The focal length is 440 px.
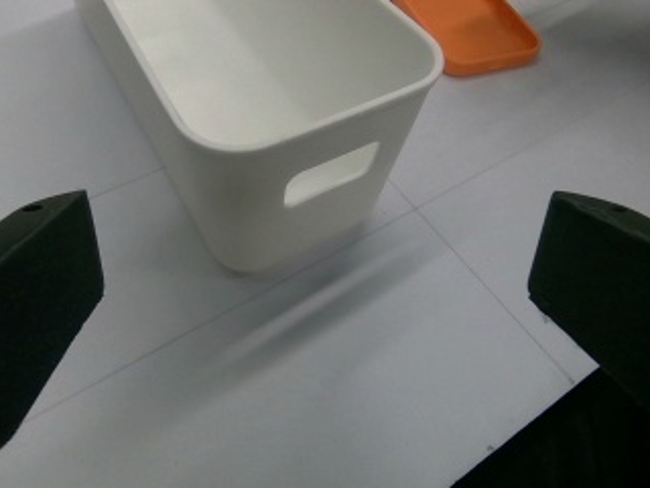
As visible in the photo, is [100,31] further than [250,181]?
Yes

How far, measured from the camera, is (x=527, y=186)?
0.257 metres

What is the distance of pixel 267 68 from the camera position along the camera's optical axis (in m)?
0.281

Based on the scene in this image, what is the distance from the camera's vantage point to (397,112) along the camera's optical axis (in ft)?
0.501

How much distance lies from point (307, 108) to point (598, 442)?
0.702 feet

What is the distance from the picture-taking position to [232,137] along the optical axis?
25.2 centimetres

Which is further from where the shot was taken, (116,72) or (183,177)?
(116,72)

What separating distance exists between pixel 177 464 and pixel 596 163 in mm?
274

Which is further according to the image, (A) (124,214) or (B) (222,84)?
(B) (222,84)

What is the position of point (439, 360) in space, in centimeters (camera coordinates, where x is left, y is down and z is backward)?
(-5.0, 5.1, -19.9)

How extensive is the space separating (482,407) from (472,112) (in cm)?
17.9

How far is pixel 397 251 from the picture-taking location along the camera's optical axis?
226mm

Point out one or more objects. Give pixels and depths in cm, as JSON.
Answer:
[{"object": "bin", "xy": [263, 123], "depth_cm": 25.9}, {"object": "case", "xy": [470, 35], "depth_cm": 32.2}]

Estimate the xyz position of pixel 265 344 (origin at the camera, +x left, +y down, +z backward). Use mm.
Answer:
(27, 44, -193)

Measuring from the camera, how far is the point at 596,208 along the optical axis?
75 millimetres

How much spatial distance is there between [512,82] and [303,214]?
0.205 m

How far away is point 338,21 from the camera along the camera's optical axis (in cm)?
19.9

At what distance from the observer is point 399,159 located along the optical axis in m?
0.257
